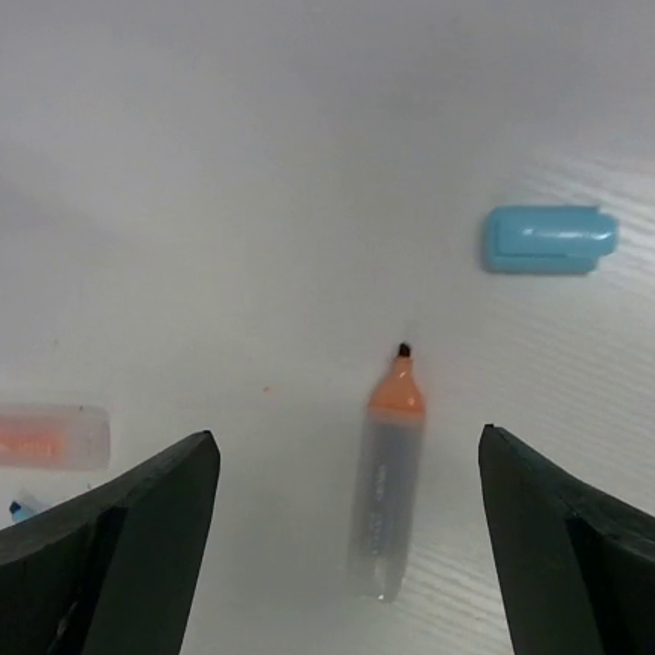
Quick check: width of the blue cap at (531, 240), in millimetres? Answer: About 24 millimetres.
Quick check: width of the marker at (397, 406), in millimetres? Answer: About 23 millimetres.
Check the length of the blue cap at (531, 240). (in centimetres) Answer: About 4.5 centimetres.
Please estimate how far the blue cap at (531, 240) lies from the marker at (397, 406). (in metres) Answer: About 0.079 metres.
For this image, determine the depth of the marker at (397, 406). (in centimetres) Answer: About 23.2 centimetres.
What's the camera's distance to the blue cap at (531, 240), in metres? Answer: About 0.211 metres.
